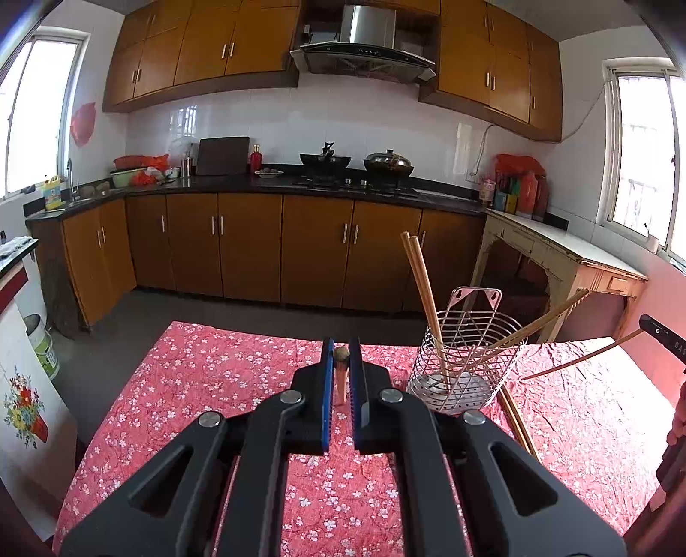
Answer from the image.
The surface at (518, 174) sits 1557 millimeters from the camera.
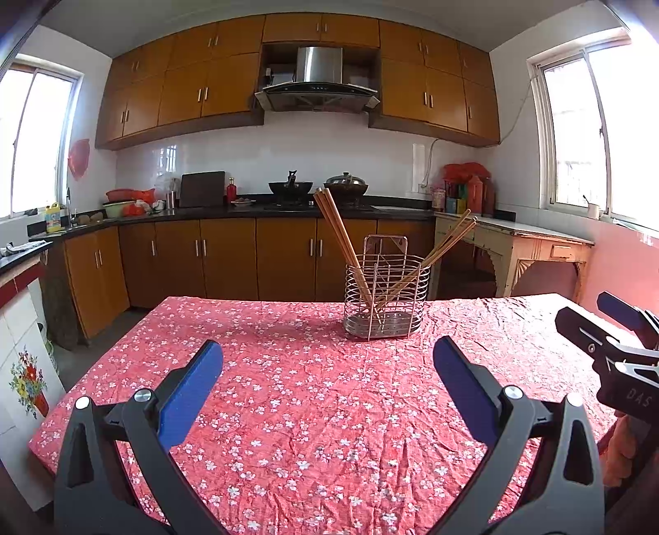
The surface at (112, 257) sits 1376 millimeters from the camera.
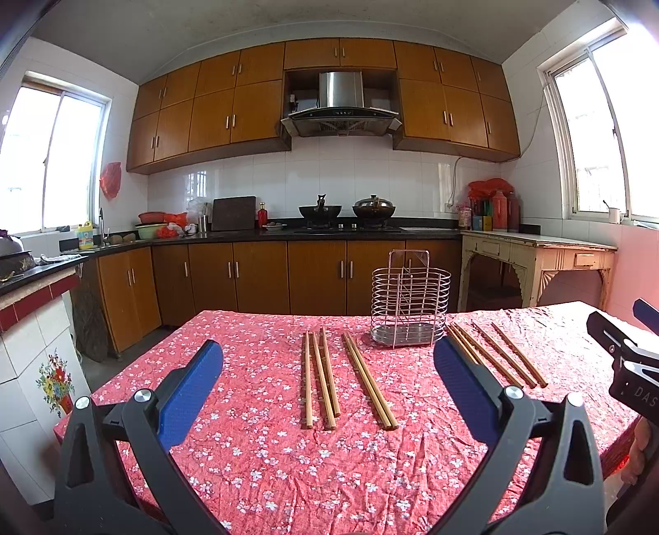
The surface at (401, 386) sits 324 millimeters from the camera.
